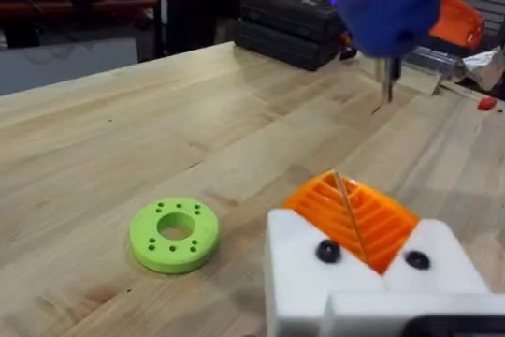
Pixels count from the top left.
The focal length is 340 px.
Give the depth of the bright green disc relative to the camera. Use centimeters.
Answer: 31.4
Determine the physical width of the bright green disc. Use centimeters.
Answer: 8.4
